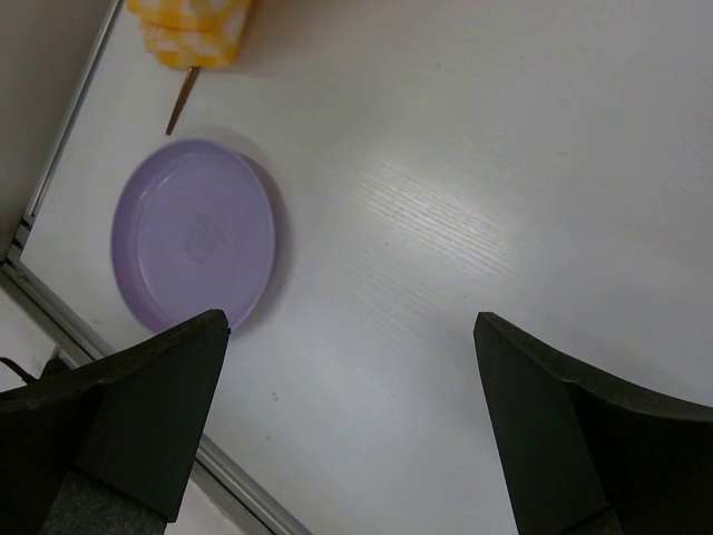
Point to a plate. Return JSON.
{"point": [195, 245]}

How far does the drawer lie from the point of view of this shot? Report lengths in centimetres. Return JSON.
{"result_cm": null}

